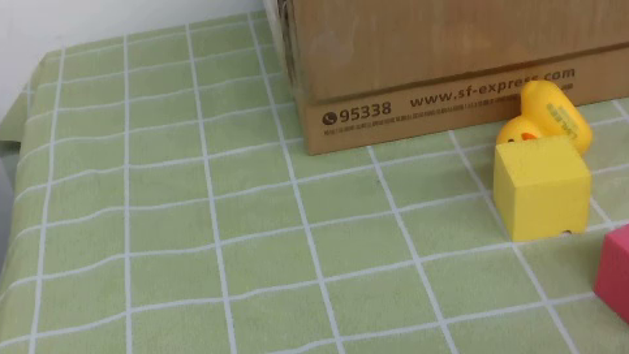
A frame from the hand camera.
Determine the physical width of the yellow block at pixel (541, 176).
A. 3 cm
B. 5 cm
B
How much distance separates the camera from the yellow block at pixel (541, 176)?
A. 39 cm
B. 7 cm
C. 12 cm
D. 22 cm
A
